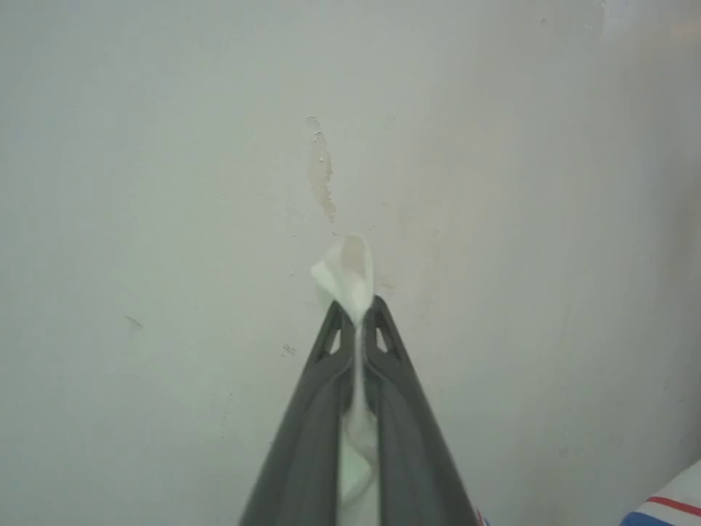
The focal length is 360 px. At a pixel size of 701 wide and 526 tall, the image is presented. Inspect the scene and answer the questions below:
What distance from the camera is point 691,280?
19.35 inches

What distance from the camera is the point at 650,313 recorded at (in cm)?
47.1

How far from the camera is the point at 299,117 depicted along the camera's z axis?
0.289 metres

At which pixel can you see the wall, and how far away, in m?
(124, 183), 0.255 m

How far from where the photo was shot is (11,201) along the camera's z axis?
23.6 cm

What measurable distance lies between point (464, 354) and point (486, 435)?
0.357ft

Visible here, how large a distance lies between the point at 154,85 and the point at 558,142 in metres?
0.386

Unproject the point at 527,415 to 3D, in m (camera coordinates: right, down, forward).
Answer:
(0.211, 0.182, 0.422)

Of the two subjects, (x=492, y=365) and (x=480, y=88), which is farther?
(x=492, y=365)

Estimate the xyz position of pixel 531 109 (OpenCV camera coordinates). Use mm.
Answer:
(190, -160, 363)

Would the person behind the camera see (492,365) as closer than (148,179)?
No

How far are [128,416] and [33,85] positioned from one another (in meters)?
0.239

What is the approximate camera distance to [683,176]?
45.7cm

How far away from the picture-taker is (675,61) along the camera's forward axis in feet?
1.413

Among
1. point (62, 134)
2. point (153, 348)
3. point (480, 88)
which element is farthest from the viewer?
point (480, 88)

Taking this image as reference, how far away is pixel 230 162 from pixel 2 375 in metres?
0.213

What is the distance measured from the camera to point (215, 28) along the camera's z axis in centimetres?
26.2

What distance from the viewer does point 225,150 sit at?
0.899 ft
